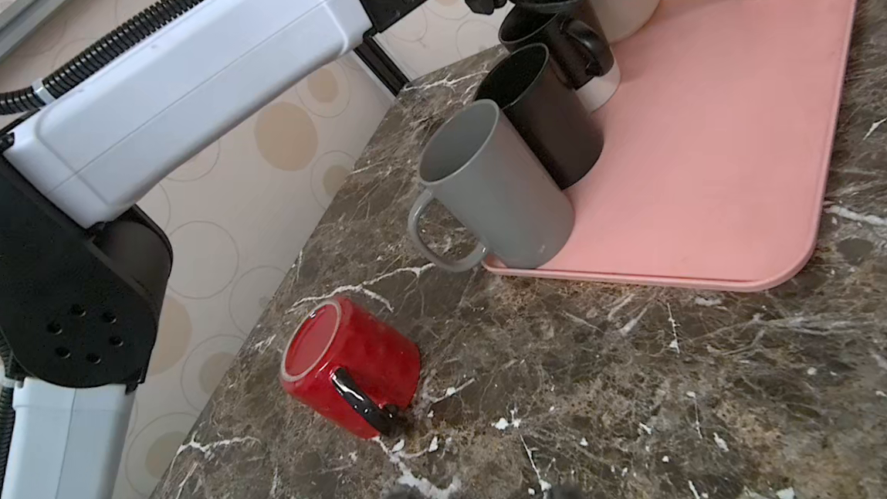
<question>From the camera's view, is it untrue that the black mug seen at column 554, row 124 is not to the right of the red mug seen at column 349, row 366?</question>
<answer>Yes.</answer>
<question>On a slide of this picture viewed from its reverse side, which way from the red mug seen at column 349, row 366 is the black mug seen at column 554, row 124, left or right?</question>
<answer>Left.</answer>
